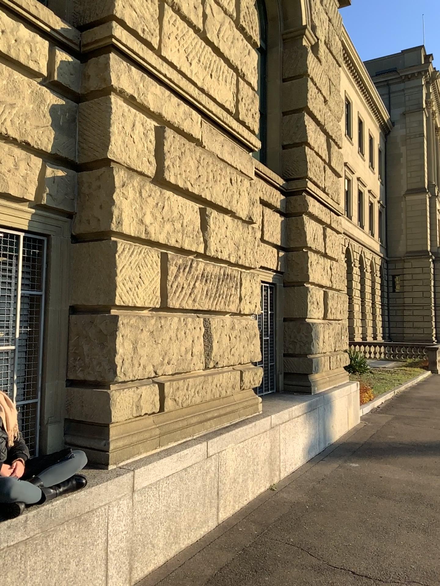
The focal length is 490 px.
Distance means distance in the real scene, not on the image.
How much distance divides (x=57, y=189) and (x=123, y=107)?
761 mm

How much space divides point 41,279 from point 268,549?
2.56 m

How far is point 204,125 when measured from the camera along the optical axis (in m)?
4.52

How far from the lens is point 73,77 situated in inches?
138

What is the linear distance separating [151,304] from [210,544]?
6.14 ft

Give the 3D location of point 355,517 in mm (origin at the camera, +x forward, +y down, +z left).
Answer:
(4191, 1989, -1172)

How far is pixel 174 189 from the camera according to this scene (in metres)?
3.98

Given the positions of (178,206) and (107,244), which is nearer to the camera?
(107,244)

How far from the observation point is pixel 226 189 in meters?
4.90

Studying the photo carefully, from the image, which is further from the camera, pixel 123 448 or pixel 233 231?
pixel 233 231

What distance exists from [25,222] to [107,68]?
1.26m

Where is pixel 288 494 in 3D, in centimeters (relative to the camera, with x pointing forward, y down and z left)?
(476, 203, -68)

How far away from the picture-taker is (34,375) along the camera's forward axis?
322 cm

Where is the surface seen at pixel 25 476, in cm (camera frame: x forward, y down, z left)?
(256, 100, 102)

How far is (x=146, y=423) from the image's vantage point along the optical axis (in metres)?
3.50

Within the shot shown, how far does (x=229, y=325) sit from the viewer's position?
15.3 feet

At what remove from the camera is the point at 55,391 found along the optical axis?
131 inches

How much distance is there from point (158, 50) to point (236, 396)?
10.3 ft

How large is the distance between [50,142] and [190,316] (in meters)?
1.70

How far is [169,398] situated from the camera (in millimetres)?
3766

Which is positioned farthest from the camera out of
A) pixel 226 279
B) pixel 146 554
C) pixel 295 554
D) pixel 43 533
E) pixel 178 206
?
pixel 226 279

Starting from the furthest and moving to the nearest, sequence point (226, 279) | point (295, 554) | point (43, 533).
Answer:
point (226, 279), point (295, 554), point (43, 533)

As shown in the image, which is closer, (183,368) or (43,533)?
(43,533)
